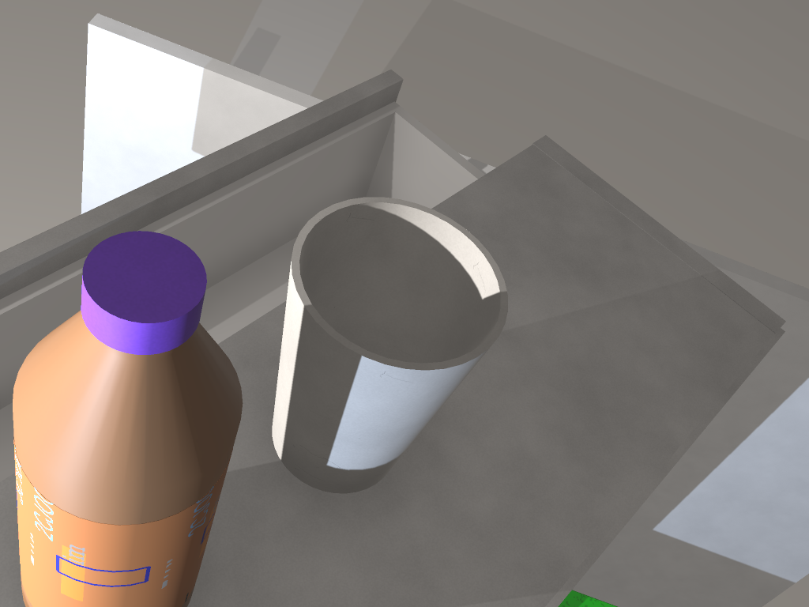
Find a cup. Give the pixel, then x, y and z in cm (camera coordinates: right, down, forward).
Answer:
(388, 309), at (-0.7, 0.3, 41.6)

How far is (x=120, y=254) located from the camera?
0.241 metres

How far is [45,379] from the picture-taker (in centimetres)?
25.7

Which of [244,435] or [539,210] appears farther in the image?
[539,210]

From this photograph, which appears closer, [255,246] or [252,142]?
[252,142]

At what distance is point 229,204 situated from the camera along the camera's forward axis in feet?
1.871

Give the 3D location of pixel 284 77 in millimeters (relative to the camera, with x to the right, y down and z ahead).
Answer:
(-341, -645, 2736)

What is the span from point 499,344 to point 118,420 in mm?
279

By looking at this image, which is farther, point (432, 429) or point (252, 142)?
point (252, 142)

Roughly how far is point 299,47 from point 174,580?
267.4 centimetres

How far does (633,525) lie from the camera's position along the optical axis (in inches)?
52.37

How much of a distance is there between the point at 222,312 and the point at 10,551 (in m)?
0.267

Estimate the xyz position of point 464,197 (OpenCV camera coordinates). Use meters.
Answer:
(0.036, -0.062, 0.566)

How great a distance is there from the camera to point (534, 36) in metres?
3.243

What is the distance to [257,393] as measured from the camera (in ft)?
1.443

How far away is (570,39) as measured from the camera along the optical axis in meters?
3.295

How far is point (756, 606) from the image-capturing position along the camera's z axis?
1.403 m

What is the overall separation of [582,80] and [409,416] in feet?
9.706
